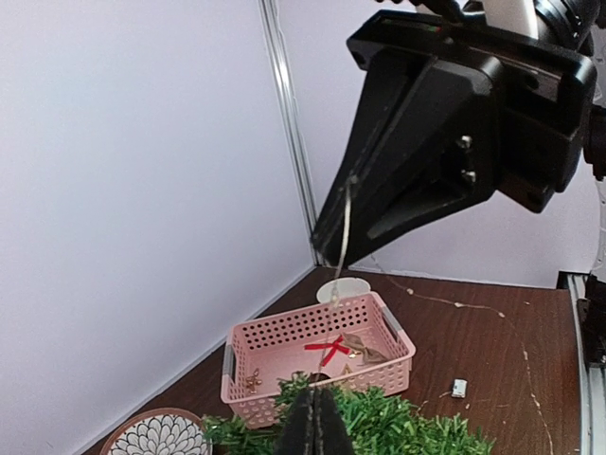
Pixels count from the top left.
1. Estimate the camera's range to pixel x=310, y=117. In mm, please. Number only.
861
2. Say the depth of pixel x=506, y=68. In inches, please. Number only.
3.2
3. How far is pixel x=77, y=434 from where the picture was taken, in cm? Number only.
41.3
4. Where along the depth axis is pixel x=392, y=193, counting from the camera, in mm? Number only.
103
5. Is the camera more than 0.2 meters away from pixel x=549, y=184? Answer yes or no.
no
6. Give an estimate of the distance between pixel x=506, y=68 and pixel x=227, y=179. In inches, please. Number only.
27.6
